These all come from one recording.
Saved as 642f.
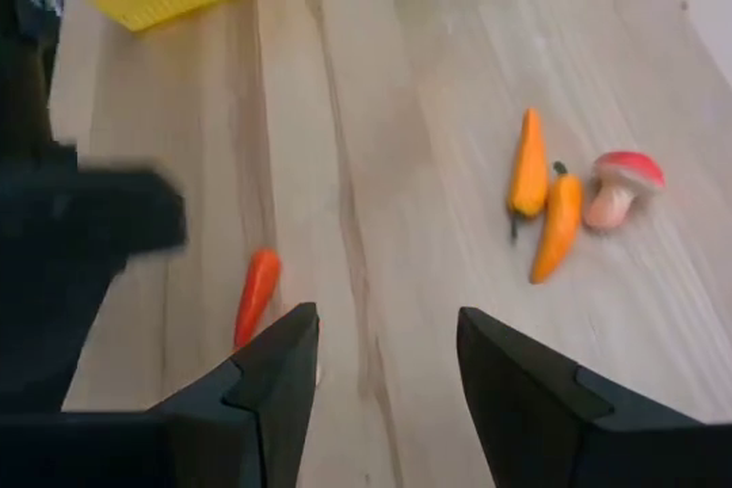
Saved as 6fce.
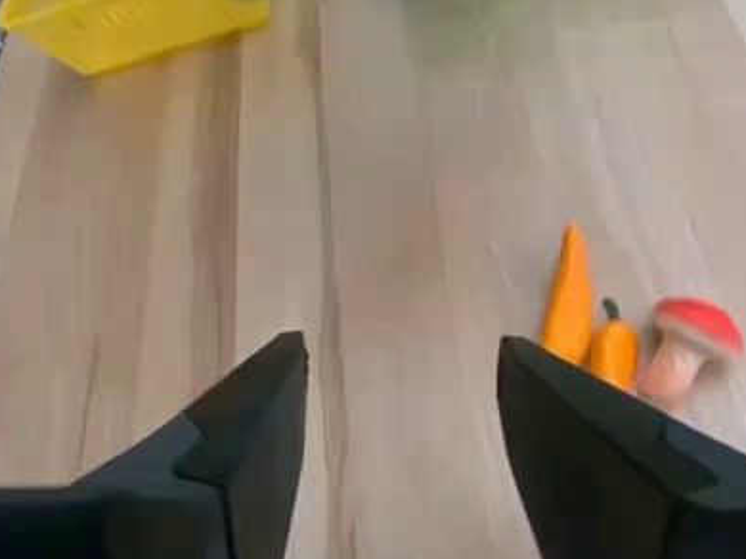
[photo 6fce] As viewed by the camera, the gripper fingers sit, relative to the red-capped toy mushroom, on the left.
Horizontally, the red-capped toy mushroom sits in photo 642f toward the right.
